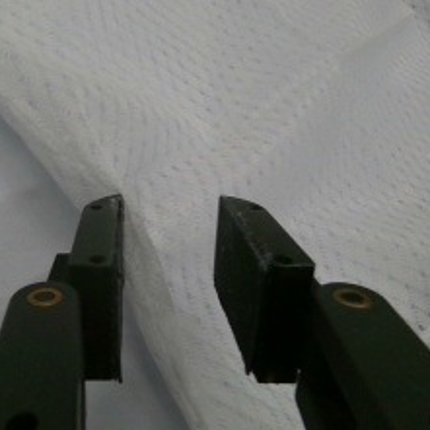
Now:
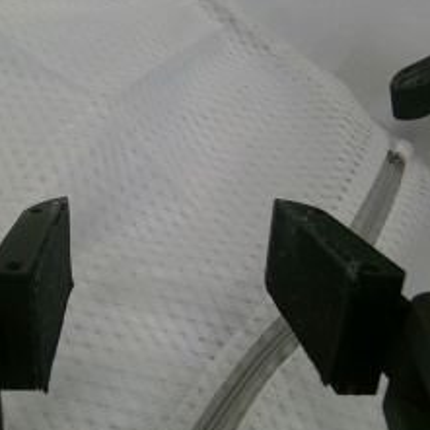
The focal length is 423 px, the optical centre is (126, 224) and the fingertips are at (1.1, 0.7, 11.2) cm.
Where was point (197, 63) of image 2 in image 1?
[395, 44]
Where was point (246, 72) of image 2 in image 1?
out of view
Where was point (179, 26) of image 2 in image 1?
[380, 2]
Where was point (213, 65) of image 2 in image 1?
[408, 50]
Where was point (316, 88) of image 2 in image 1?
out of view
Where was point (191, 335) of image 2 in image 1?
[404, 301]
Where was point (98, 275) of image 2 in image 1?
[314, 232]
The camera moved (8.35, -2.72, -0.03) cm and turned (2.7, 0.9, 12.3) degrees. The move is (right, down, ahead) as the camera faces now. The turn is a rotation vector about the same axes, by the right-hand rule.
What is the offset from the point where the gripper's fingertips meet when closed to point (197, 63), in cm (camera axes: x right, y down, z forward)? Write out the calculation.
In image 1: (395, 44)
Lens distortion: small
With the camera's turn undone = (395, 44) rotated by (-2.7, -0.9, -12.3) degrees = (339, 18)
Disparity in x = 339 − 197 = 142 px
Pixels from centre = 339 − 126 = 213 px
Depth = (focal length × move right − pixels from centre × move ahead) / disparity = (423 × 8.35 − 213 × (-0.03)) / 142 = (3532.05 − (-6.39)) / 142 = 3538.44 / 142 = 24.9 cm
Right of the camera = (x − centre x) × depth / focal length = (197 − 126) × 24.9 / 423 = 4.2 cm
Down from the camera = (y − centre y) × depth / focal length = (63 − 224) × 24.9 / 423 = -9.5 cm
Offset = (right, down, depth) − fingertips = (4.2, -9.5, 24.9) − (1.1, 0.7, 11.2) = (3.1, -10.2, 13.7) cm
Would the fingertips close on that exact spot? no
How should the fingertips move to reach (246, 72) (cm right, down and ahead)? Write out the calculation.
In image 1: out of view, so can't triangulate
Depth by eye ≈ 24.8 cm
Right of the camera = (x − centre x) × depth / focal length = (246 − 126) × 24.8 / 423 = 7.0 cm
Down from the camera = (y − centre y) × depth / focal length = (72 − 224) × 24.8 / 423 = -8.9 cm
Offset = (right, down, depth) − fingertips = (7.0, -8.9, 24.8) − (1.1, 0.7, 11.2) = (5.9, -9.6, 13.6) cm
Would the fingertips close on that exact spot? no
